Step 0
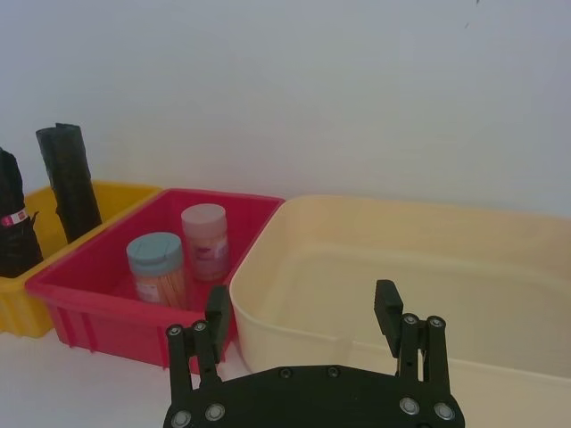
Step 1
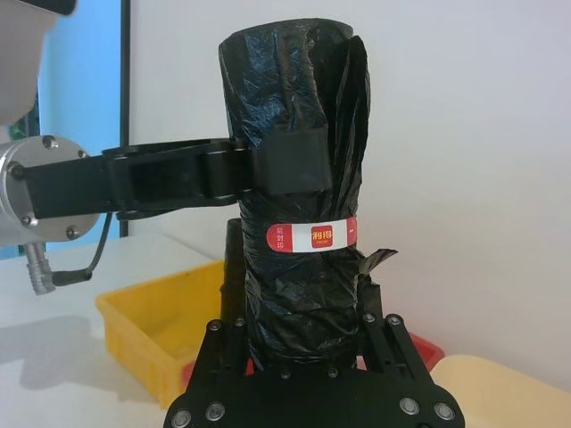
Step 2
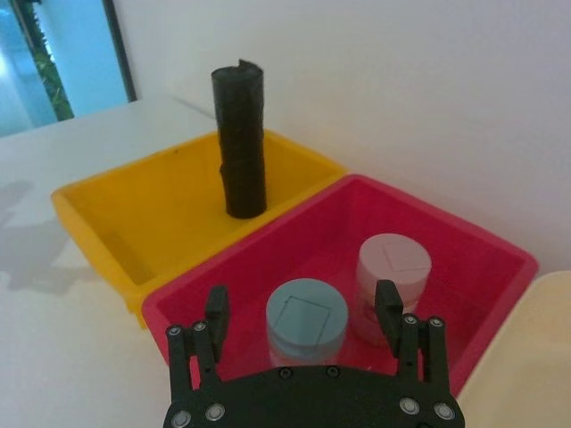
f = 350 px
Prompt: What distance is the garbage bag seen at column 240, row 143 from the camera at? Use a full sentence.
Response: Seen from the camera, the garbage bag seen at column 240, row 143 lies at a depth of 12.9 inches.

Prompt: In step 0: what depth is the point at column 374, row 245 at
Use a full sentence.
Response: Seen from the camera, the point at column 374, row 245 lies at a depth of 17.9 inches.

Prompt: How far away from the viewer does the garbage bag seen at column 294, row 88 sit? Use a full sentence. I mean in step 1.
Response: The camera is separated from the garbage bag seen at column 294, row 88 by 4.4 inches.

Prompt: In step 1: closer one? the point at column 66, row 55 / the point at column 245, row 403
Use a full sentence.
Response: Of the point at column 66, row 55 and the point at column 245, row 403, the lower depth value goes to the point at column 245, row 403.

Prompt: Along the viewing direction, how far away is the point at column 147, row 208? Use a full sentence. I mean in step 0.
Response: The camera is separated from the point at column 147, row 208 by 17.3 inches.

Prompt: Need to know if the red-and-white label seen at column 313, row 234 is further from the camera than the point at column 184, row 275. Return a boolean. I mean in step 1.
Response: false

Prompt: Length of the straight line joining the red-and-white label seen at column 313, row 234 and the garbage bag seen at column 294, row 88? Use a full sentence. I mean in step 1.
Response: distance from the red-and-white label seen at column 313, row 234 to the garbage bag seen at column 294, row 88 is roughly 2.0 inches

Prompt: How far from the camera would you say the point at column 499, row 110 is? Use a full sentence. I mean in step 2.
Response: Looking through the camera, the point at column 499, row 110 is about 11.5 inches away.

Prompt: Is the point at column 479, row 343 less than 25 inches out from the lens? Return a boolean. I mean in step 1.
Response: true

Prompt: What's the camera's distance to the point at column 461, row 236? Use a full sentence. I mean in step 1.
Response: The camera sees the point at column 461, row 236 at a depth of 16.9 inches.

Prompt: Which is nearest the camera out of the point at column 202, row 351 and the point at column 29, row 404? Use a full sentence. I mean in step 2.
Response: The point at column 202, row 351 and the point at column 29, row 404 differ in depth, and the closer of them is the point at column 202, row 351.

